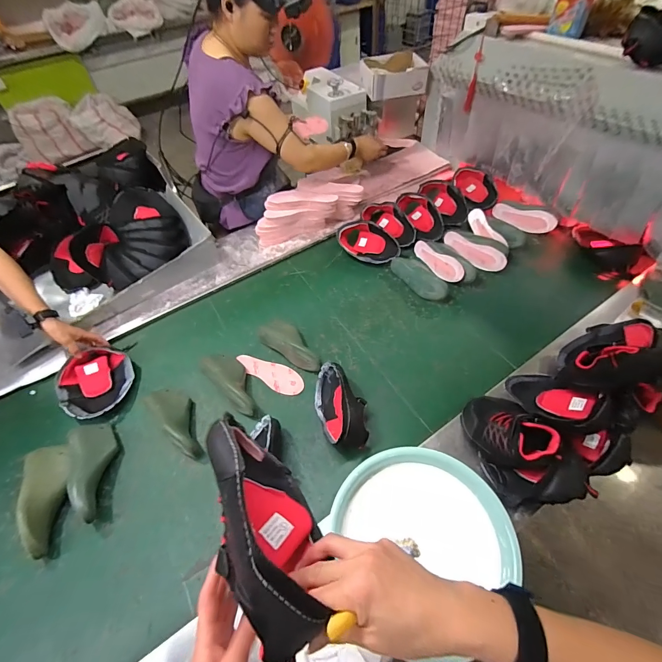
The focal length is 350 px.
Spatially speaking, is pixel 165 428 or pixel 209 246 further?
pixel 209 246

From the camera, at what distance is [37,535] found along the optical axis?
0.695 m

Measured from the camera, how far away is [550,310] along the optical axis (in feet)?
3.298

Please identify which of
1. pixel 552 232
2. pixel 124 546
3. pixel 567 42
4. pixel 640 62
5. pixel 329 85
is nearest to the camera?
pixel 124 546

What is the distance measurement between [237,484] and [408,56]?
65.32 inches

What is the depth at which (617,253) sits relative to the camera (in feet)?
3.558

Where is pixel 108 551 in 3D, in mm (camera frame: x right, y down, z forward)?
(-467, 463, 734)

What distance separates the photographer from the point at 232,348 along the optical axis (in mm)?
1015

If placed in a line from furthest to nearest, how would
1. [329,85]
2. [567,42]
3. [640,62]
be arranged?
1. [329,85]
2. [567,42]
3. [640,62]

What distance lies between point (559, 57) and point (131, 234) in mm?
1380

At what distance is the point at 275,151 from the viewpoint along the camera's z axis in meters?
1.122

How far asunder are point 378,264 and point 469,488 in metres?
0.762

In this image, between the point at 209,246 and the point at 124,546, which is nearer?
the point at 124,546

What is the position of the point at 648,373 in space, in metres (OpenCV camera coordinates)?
(0.629, 0.083, 0.691)

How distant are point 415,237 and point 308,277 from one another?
0.402 meters

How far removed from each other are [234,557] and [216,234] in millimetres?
1277

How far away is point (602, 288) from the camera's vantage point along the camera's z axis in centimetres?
110.5

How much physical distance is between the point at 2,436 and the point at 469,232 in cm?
149.8

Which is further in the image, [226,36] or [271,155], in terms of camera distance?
[271,155]

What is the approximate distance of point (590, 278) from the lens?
1149mm

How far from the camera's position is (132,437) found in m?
0.863

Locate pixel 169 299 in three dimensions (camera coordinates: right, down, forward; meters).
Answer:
(-0.517, -0.102, 1.119)

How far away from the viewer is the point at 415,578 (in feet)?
0.951
